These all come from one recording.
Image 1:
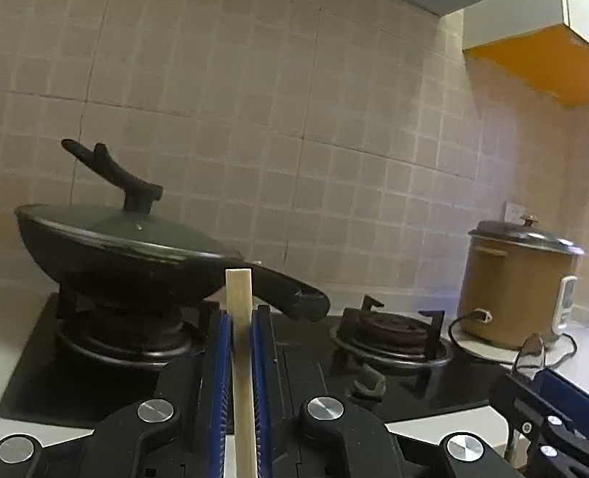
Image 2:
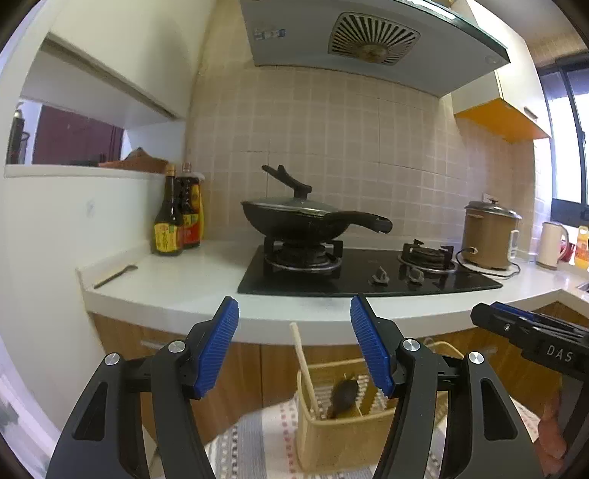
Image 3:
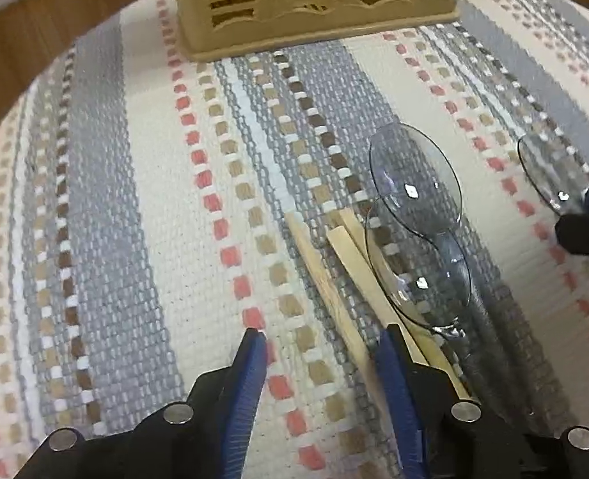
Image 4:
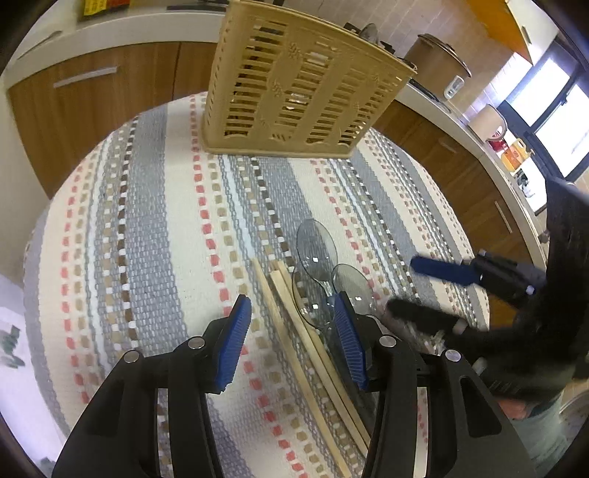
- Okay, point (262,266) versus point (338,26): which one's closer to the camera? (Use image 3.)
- Point (262,266) is closer.
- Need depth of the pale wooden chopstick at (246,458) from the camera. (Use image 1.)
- 12.4 centimeters, roughly.
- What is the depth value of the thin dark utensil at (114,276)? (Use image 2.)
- Looks like 42.6 centimeters.
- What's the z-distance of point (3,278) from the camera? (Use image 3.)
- 14.2 centimeters.
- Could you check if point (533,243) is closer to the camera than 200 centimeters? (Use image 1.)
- Yes
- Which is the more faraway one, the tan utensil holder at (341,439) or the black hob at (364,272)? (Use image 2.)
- That's the black hob.
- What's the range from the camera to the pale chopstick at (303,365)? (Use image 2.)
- Somewhere near 19.4 centimeters.
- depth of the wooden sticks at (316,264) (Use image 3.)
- About 14.2 centimeters from the camera.
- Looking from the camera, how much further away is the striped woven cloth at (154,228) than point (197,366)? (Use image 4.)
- I'd say 7.6 centimeters.
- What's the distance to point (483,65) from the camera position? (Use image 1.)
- Roughly 109.6 centimeters.
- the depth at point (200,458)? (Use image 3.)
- I'd say 7.0 centimeters.
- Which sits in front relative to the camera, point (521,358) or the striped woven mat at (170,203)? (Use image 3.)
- Point (521,358) is nearer the lens.
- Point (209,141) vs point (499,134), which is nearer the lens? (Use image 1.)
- Point (209,141) is nearer.
